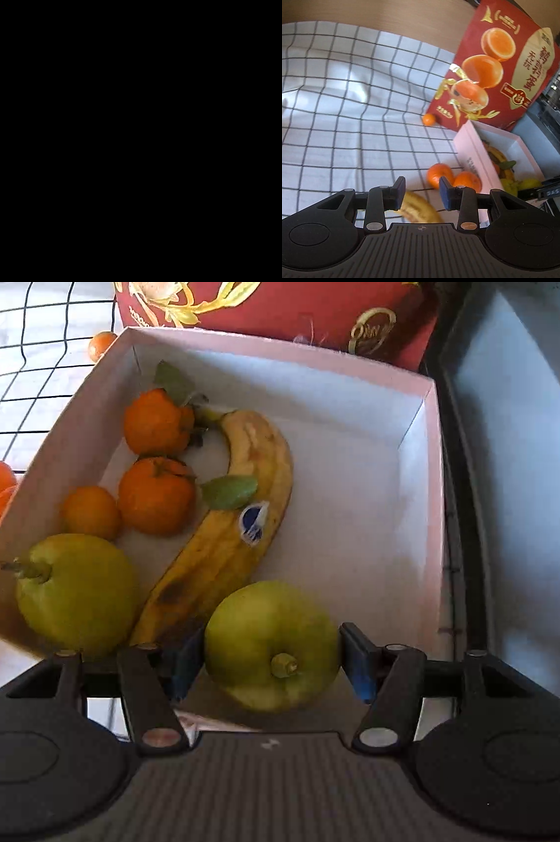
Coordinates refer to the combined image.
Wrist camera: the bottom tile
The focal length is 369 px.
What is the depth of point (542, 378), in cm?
12.7
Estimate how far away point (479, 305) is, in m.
0.174
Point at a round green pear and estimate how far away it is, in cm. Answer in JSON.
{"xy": [271, 644], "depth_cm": 11.3}
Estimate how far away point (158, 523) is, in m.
0.188
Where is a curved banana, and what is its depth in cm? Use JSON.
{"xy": [233, 527], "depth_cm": 17.6}
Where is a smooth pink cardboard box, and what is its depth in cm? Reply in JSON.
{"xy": [424, 467], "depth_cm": 17.6}
